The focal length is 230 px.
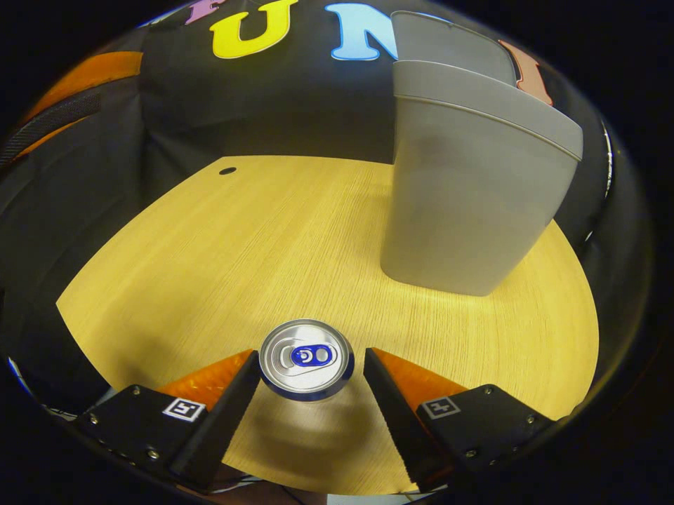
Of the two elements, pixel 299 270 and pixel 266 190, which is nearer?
pixel 299 270

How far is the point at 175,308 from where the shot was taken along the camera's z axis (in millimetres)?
233

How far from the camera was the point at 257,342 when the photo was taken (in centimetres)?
21.5

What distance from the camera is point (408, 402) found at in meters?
0.08

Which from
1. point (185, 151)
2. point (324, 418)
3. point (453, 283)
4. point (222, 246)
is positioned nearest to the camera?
point (324, 418)

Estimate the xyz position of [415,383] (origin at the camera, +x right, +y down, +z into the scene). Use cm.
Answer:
(4.5, 7.9, 9.6)

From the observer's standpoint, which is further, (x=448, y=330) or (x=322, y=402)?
(x=448, y=330)

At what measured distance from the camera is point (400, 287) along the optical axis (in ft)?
0.91

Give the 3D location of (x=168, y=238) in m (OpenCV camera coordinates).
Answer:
(-0.316, -0.033, 0.333)

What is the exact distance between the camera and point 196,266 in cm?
28.8

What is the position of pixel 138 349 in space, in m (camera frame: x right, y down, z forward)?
(-0.256, 0.145, 0.177)

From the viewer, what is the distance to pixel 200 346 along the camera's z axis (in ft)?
0.66

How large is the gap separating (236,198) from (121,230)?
327 millimetres

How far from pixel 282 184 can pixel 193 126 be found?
1.483ft

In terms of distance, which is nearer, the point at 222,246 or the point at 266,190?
the point at 222,246

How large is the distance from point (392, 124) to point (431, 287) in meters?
0.45

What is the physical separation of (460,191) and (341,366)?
186mm

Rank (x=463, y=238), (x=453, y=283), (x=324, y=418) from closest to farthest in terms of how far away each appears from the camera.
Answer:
(x=324, y=418)
(x=463, y=238)
(x=453, y=283)

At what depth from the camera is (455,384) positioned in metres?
0.09

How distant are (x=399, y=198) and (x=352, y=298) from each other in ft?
0.46

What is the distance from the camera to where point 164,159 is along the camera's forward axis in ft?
1.90

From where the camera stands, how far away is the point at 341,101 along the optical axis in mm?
433

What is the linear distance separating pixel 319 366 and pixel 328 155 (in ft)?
1.99
